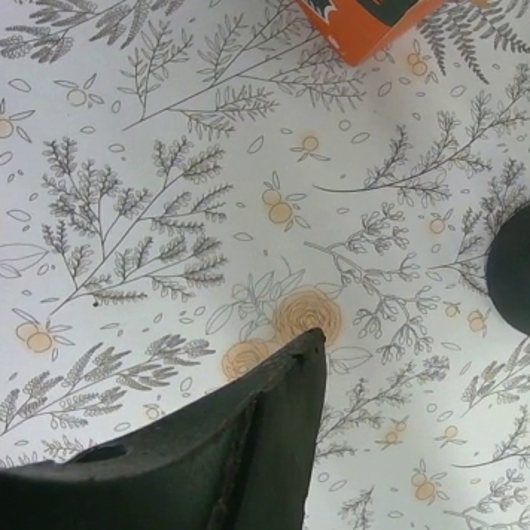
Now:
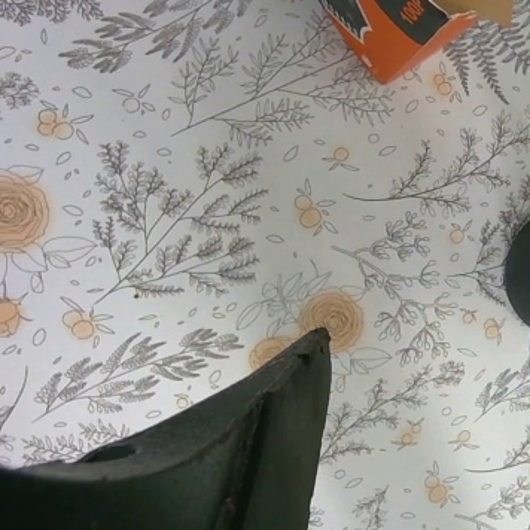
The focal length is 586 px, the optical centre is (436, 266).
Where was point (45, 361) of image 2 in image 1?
[0, 377]
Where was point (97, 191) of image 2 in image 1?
[45, 193]
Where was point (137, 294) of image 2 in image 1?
[97, 301]
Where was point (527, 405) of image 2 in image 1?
[516, 398]
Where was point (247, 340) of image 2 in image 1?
[219, 344]
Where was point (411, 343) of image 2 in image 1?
[393, 339]
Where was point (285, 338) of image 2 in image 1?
[258, 341]
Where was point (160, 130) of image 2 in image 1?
[110, 124]
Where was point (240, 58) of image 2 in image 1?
[195, 42]
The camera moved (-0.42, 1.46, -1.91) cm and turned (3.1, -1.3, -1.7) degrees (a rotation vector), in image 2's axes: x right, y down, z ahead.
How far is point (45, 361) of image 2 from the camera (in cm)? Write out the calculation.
Same point in image 1: (0, 377)
Lens distortion: too large to triangulate
Depth ≈ 31.5 cm
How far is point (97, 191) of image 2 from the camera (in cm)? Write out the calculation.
Same point in image 1: (45, 193)
Lens distortion: too large to triangulate
Depth ≈ 31.4 cm
